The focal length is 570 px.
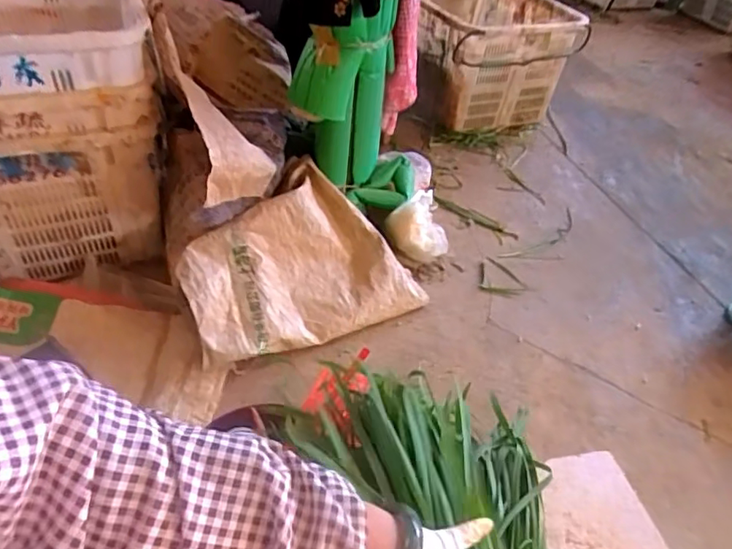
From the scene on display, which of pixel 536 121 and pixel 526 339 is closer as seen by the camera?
pixel 526 339

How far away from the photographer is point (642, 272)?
1.509 metres

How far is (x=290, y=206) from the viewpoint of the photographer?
117.9cm

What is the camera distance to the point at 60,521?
30.1 cm

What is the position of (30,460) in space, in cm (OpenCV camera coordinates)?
(-16.3, 9.0, 27.5)

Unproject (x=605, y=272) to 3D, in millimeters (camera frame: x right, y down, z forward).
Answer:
(638, -5, 1507)

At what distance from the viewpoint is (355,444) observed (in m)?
0.626

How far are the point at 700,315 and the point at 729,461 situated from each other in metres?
0.438

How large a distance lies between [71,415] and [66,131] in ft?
2.589

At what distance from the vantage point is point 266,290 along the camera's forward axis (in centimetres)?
111.8

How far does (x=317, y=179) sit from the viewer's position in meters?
1.253

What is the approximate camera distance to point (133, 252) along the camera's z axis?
1271mm

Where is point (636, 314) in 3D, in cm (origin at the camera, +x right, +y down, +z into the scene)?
(65.3, 9.6, 136.8)

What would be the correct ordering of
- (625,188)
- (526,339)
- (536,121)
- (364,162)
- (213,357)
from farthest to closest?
1. (536,121)
2. (625,188)
3. (364,162)
4. (526,339)
5. (213,357)

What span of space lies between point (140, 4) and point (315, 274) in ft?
1.942

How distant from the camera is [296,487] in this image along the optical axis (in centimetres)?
37.1

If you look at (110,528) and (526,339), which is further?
(526,339)

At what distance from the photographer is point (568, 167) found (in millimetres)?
1954

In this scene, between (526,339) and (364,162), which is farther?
(364,162)

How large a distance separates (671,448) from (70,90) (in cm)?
124.6

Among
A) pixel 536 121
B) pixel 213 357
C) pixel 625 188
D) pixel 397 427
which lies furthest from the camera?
pixel 536 121

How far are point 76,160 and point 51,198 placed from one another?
10.3 cm

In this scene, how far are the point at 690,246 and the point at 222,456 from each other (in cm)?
165.1
